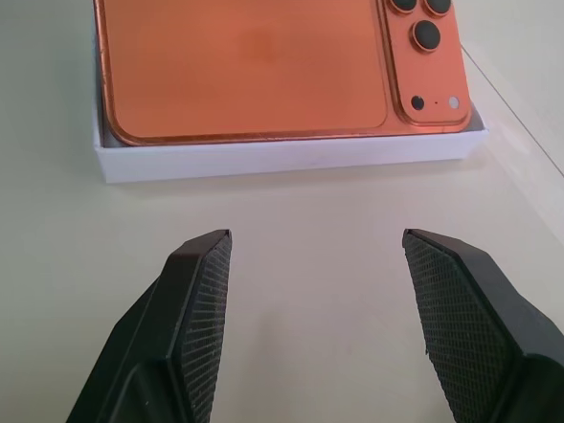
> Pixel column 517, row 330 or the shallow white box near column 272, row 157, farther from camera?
the shallow white box near column 272, row 157
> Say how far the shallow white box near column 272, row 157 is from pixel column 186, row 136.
4.1 centimeters
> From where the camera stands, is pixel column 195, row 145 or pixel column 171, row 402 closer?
pixel column 171, row 402
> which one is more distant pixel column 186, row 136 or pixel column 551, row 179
pixel column 551, row 179
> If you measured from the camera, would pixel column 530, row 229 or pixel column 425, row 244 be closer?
pixel column 425, row 244
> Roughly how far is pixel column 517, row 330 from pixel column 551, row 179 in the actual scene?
22.5 centimeters
